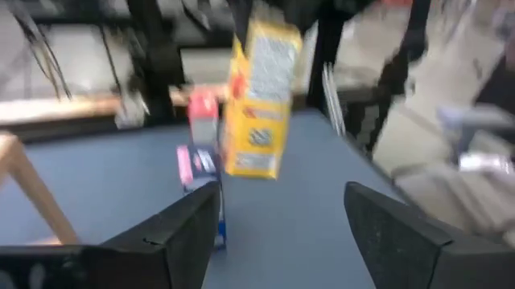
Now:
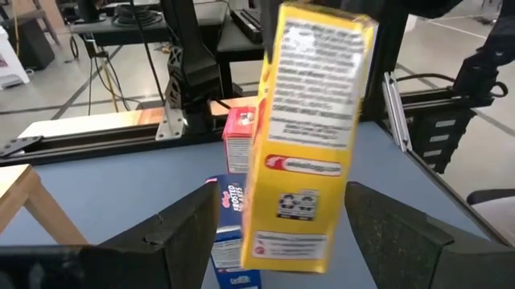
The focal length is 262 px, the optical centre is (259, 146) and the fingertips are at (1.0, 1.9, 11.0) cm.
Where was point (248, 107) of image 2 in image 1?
[208, 93]
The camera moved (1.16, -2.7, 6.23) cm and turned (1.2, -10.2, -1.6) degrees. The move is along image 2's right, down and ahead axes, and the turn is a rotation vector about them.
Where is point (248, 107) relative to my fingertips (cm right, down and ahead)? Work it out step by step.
In image 1: (208, 93)
Lens distortion: small, but there's too little parallax to triangulate reliably
Depth ≈ 36.5 cm
Right of the camera = (x − centre x) × depth / focal length = (248 − 259) × 36.5 / 262 = -1.5 cm
Down from the camera = (y − centre y) × depth / focal length = (107 − 146) × 36.5 / 262 = -5.4 cm
From the fingertips = (right, down, depth) − fingertips = (-1.5, -5.4, 36.5) − (1.0, 1.9, 11.0) = (-2.5, -7.3, 25.5) cm
Between the fingers? no
